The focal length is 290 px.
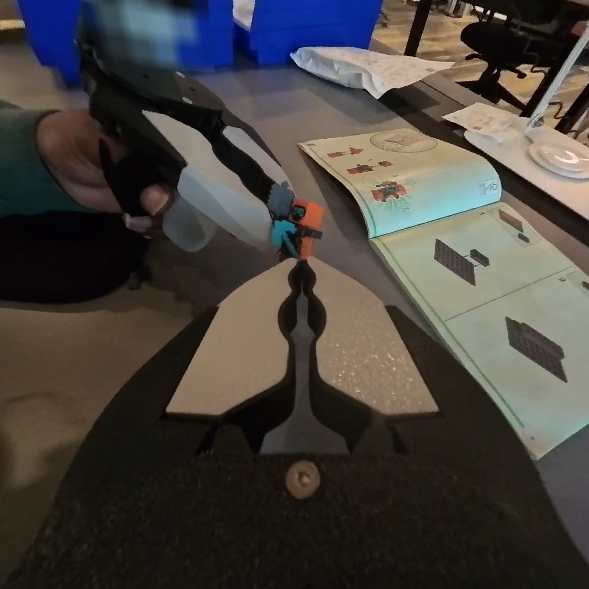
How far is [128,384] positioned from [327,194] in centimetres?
28.7

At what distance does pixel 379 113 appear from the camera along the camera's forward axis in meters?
0.429

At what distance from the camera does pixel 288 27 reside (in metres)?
0.474

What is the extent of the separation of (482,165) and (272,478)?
1.240ft

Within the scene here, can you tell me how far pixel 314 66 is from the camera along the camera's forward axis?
478 millimetres

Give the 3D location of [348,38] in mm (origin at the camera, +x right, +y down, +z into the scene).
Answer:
(109, -521, 545)

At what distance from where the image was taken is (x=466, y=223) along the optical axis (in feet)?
0.953

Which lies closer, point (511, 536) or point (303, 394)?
point (511, 536)

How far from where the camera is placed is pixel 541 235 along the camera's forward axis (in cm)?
29.4

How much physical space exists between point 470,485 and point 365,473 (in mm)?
20

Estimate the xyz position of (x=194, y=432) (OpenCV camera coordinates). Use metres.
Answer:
(-0.021, 0.029, 0.063)

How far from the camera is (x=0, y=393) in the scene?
0.623 ft

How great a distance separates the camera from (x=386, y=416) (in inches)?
2.54

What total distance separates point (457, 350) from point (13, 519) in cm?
28.3

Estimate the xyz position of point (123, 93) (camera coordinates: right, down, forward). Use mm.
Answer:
(-84, -100, 138)

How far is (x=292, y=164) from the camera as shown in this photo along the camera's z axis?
1.122ft

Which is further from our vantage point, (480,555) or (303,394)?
(303,394)

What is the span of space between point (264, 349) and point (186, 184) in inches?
3.66

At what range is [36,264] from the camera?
223 mm

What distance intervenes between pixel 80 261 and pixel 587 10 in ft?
6.689
